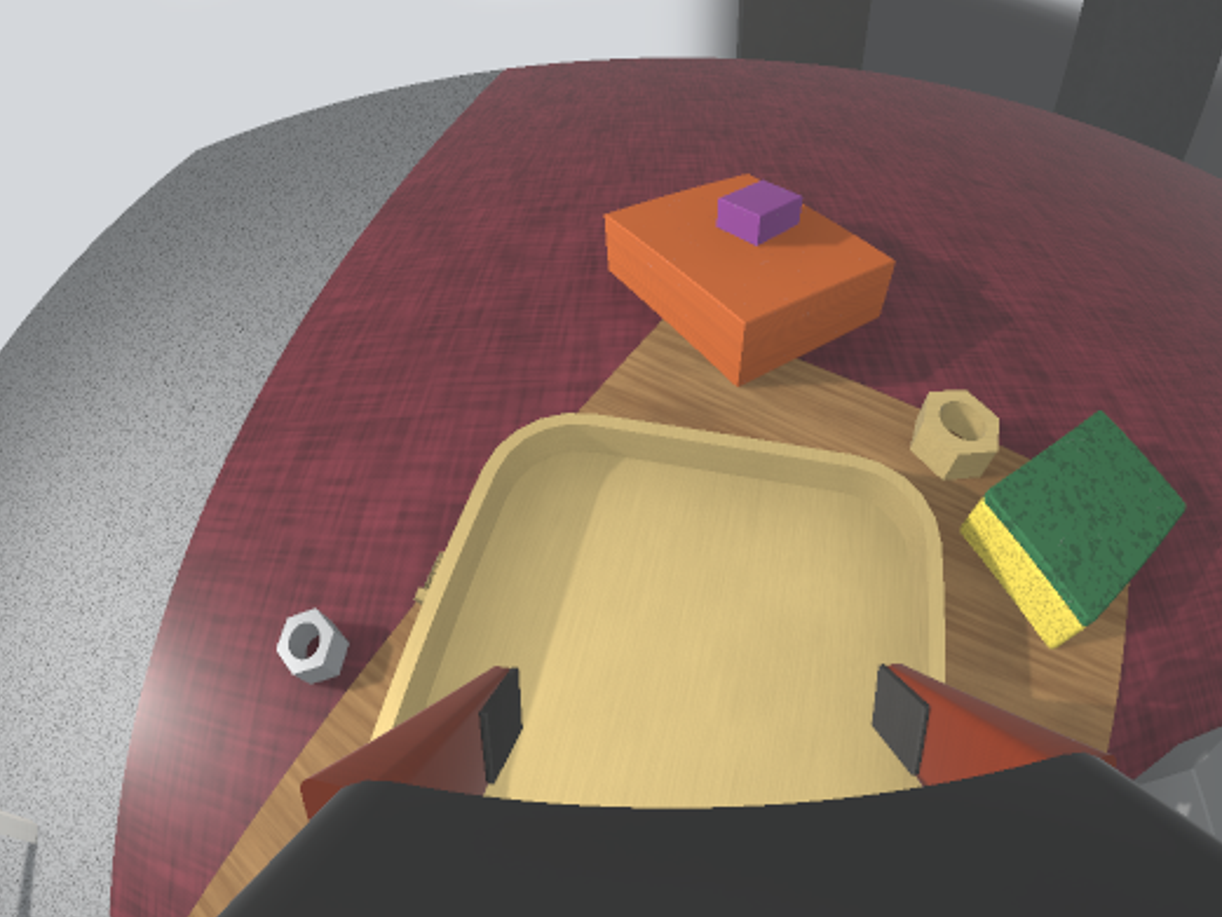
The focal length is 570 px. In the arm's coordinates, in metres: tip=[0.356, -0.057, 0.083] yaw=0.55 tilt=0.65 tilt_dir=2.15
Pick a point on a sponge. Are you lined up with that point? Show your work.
Sponge: at (1073, 526)
Going straight down, the gripper lands at: (692, 743)
Offset right in the picture ≈ 0.159 m
Offset up in the picture ≈ 0.064 m
Picture right, in the arm's axes = (cos(yaw), sin(yaw)) = (cos(0.55), sin(0.55)) = (0.853, 0.523)
Picture up, in the arm's axes = (-sin(yaw), cos(yaw)) = (-0.523, 0.853)
Move = offset right × picture right + offset up × picture up = 0.159 × (0.853, 0.523) + 0.064 × (-0.523, 0.853) = (0.102, 0.138) m
Goal = tip + move = (0.356, -0.057) + (0.102, 0.138) = (0.458, 0.081) m
Length of the move = √(0.102² + 0.138²) = 0.172 m
Lined up (within 0.02 m)? 0.172 ≥ 0.02, so no
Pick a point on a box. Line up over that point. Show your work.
Box: at (744, 282)
Going straight down, the gripper lands at: (692, 743)
Offset right in the picture ≈ 0.030 m
Offset up in the picture ≈ 0.201 m
Picture right, in the arm's axes = (cos(yaw), sin(yaw)) = (cos(0.55), sin(0.55)) = (0.853, 0.523)
Picture up, in the arm's axes = (-sin(yaw), cos(yaw)) = (-0.523, 0.853)
Move = offset right × picture right + offset up × picture up = 0.030 × (0.853, 0.523) + 0.201 × (-0.523, 0.853) = (-0.080, 0.187) m
Goal = tip + move = (0.356, -0.057) + (-0.080, 0.187) = (0.276, 0.130) m
Length of the move = √((-0.080)² + 0.187²) = 0.203 m
Lined up already (within 0.02 m)? 0.203 ≥ 0.02, so no
